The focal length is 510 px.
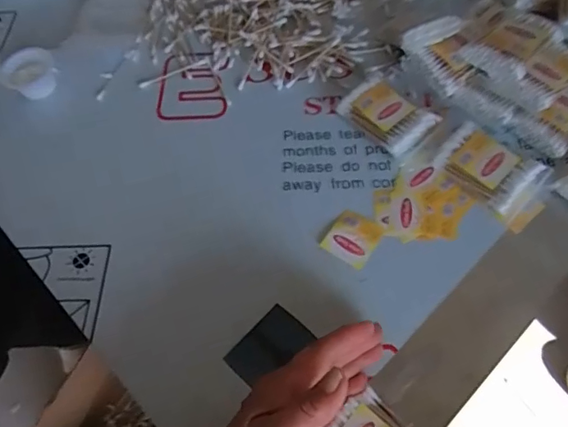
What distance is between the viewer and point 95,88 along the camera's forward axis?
0.523 m

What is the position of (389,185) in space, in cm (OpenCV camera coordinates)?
(9.3, -2.5, 44.8)

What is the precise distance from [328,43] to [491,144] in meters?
0.191

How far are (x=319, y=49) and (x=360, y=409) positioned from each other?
1.122 feet

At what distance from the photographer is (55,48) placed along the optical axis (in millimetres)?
549

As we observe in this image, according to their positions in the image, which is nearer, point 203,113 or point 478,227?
point 478,227

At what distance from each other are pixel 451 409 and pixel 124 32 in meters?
0.487

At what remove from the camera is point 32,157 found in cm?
52.1

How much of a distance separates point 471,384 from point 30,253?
1.207 feet

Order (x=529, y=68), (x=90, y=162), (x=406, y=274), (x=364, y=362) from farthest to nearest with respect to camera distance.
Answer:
(x=90, y=162), (x=529, y=68), (x=406, y=274), (x=364, y=362)

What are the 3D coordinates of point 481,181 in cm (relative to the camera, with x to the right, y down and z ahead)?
(16.3, -2.7, 41.9)

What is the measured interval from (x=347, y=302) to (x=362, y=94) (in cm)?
19.5

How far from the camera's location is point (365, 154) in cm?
46.5

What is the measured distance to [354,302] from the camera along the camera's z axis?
39.8 centimetres

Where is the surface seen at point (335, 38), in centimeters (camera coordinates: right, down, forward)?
(5.2, -17.8, 51.7)

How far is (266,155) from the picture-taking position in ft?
1.538

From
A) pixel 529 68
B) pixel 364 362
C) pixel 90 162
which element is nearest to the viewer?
pixel 364 362

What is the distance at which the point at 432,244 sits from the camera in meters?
0.414

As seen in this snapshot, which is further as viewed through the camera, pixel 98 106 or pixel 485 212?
pixel 98 106

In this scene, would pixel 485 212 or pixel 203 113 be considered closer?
pixel 485 212

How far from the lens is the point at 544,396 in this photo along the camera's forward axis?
774 millimetres

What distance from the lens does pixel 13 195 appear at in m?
0.516

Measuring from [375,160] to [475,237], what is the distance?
0.110 m
